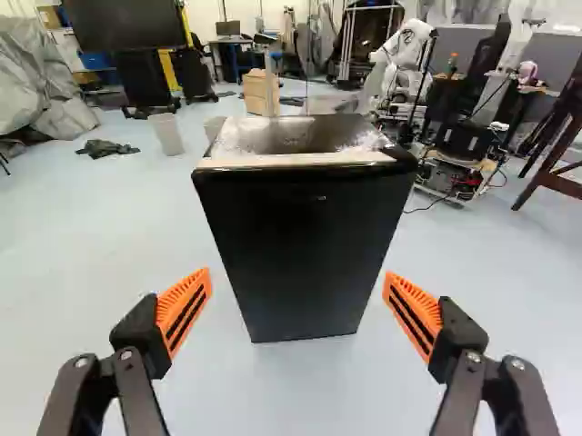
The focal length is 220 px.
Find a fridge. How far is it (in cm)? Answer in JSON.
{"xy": [305, 245], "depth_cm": 57.1}
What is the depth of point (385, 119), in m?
2.237
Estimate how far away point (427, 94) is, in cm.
225.9
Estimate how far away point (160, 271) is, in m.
1.246
